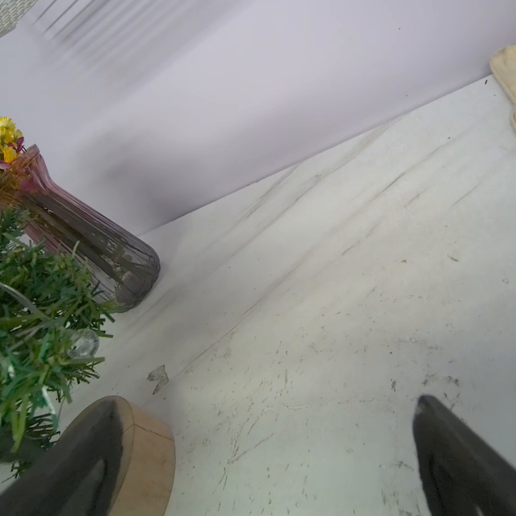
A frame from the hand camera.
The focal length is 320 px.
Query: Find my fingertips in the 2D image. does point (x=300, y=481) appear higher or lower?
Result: Lower.
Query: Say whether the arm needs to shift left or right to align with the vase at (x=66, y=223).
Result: Left.
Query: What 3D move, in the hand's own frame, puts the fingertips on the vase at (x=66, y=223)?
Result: Left: 9.6 inches, then down: 3.1 inches, then forward: 11.5 inches.
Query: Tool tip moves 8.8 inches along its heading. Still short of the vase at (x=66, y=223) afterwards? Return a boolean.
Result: True
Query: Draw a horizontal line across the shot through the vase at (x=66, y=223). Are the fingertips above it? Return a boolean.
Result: False.
